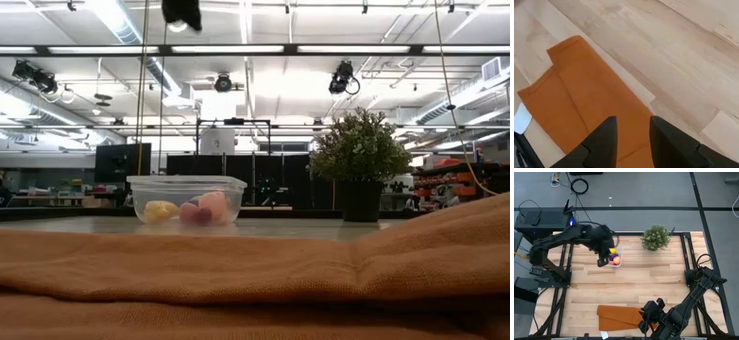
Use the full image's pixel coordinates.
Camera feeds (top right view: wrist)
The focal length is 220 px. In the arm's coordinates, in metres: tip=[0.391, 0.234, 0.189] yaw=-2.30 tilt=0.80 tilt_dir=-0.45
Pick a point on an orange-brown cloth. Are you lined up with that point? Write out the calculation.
Orange-brown cloth: pixel (584, 93)
Where the gripper would land if lowered straight down: (664, 158)
Offset right in the image ≈ -0.121 m
Offset up in the image ≈ 0.104 m
Image right, in the arm's axes = (cos(yaw), sin(yaw)) = (cos(-2.30), sin(-2.30)) = (-0.666, -0.746)
Image up, in the arm's axes = (-sin(yaw), cos(yaw)) = (0.746, -0.666)
Move = offset right × image right + offset up × image up = -0.121 × (-0.666, -0.746) + 0.104 × (0.746, -0.666) = (0.158, 0.021) m
New position = tip + move = (0.391, 0.234) + (0.158, 0.021) = (0.549, 0.255) m
Length of the move = √(0.158² + 0.021²) = 0.159 m
Lined up (within 0.02 m)? 0.159 ≥ 0.02, so no
